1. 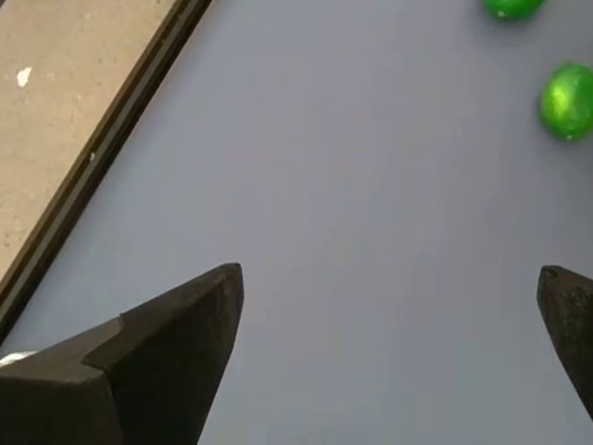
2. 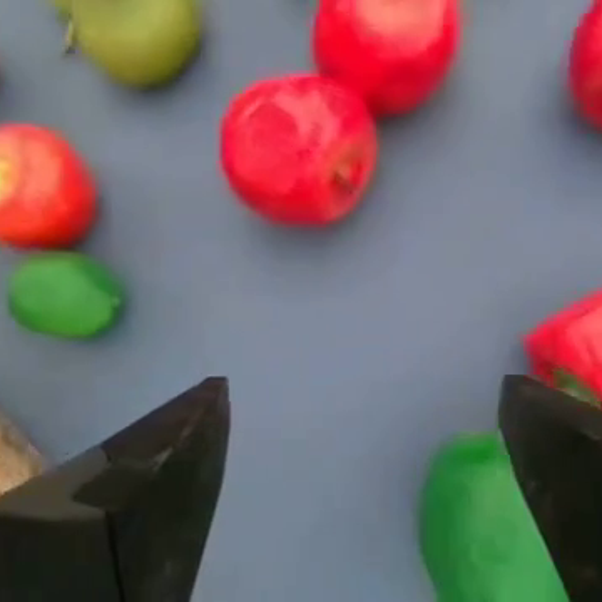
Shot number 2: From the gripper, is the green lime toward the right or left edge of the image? Left
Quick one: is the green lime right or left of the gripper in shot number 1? Right
